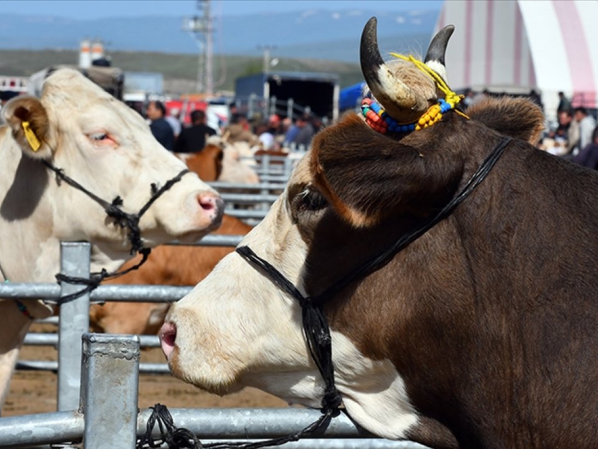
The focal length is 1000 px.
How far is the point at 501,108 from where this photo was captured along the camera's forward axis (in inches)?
98.4

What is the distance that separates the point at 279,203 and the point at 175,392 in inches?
241

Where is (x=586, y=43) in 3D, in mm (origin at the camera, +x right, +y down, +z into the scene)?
(3359, -2107, 11732)

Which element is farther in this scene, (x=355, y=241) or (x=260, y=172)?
(x=260, y=172)

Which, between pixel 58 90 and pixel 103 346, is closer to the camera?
pixel 103 346

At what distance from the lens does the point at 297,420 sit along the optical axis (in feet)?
7.00

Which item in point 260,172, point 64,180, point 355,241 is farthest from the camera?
point 260,172

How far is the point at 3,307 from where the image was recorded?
13.2 ft

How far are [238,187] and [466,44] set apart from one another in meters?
8.66

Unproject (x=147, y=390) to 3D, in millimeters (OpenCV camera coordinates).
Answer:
(-1240, 1363, 8206)

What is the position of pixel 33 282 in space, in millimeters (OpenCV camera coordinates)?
(-1021, 224, 3835)

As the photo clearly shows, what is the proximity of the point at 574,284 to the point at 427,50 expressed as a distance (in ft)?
2.70

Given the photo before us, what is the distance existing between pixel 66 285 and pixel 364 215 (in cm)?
183

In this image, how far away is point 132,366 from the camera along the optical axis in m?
1.83

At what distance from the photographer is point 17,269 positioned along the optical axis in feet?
13.3

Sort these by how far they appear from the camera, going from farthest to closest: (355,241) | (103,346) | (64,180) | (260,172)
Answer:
(260,172)
(64,180)
(355,241)
(103,346)

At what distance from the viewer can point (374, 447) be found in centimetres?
237

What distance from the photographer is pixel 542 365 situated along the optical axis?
6.69ft

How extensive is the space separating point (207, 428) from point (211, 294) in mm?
389

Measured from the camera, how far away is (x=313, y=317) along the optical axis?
217 cm

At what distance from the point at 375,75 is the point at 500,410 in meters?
0.74

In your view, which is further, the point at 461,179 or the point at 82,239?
the point at 82,239

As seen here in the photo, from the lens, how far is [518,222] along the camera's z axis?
2105 mm
